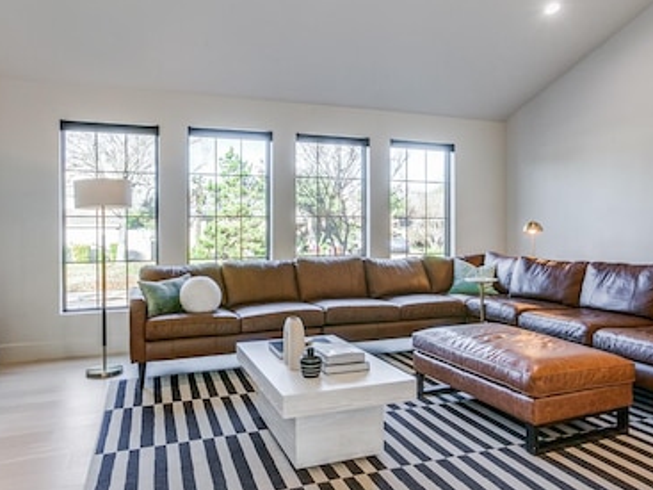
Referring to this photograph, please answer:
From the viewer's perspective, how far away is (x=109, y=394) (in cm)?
349

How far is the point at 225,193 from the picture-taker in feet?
16.3

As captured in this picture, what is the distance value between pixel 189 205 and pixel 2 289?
5.52 feet

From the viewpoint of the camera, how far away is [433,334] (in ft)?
10.9

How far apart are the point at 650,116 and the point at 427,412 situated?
133 inches

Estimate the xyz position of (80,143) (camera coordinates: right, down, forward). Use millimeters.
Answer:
(-2202, -918, 4562)

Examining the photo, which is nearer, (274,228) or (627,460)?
(627,460)

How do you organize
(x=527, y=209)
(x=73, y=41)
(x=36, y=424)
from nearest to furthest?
(x=36, y=424) → (x=73, y=41) → (x=527, y=209)

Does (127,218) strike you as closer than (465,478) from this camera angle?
No

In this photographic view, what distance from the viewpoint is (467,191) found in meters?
5.91

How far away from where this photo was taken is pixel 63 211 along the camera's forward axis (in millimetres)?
4504

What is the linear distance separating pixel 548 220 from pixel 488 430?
3338 mm

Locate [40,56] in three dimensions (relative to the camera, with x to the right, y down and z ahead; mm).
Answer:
(-2294, -1519, 4053)

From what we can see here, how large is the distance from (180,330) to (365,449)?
176 centimetres

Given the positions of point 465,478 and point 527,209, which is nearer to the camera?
point 465,478

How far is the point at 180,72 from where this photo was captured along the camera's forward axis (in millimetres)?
4435

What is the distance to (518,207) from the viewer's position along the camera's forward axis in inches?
233

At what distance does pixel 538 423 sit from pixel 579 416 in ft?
0.90

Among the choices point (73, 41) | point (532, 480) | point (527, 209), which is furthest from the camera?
point (527, 209)

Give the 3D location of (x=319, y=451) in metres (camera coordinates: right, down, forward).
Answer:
(-0.03, 0.97, 2.44)

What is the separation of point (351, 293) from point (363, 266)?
0.32 meters

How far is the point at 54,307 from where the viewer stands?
4450 millimetres

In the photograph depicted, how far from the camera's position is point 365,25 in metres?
4.13
